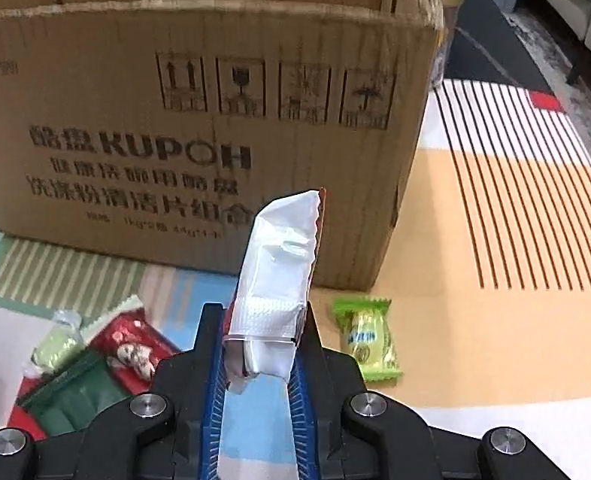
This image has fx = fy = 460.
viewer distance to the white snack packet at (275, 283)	100 millimeters
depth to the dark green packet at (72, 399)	190 millimeters
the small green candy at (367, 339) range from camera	215 millimeters
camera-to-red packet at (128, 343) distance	203 millimeters
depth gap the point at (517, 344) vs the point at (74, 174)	34 millimeters
